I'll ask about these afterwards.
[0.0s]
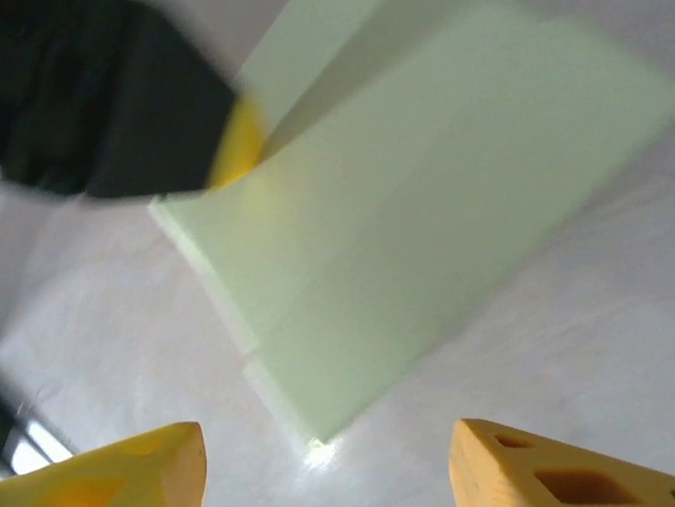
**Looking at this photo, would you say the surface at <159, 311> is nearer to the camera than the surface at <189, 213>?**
No.

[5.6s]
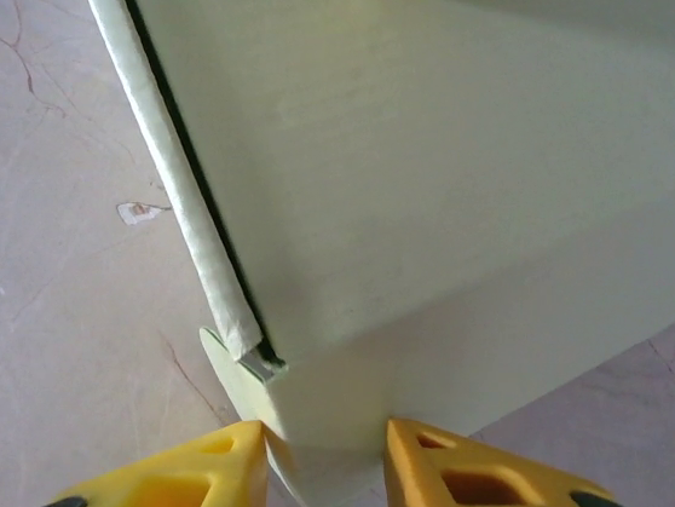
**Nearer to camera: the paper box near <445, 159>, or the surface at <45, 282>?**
The paper box near <445, 159>.

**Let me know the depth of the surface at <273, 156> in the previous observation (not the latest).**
0.185 meters.

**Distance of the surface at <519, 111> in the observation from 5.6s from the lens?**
0.087 meters.

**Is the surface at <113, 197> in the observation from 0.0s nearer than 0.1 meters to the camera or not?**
No.

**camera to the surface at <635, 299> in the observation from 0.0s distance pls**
0.183 meters.

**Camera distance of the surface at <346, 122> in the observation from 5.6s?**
0.077 meters.

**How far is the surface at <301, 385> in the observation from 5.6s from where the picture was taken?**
0.074 meters.

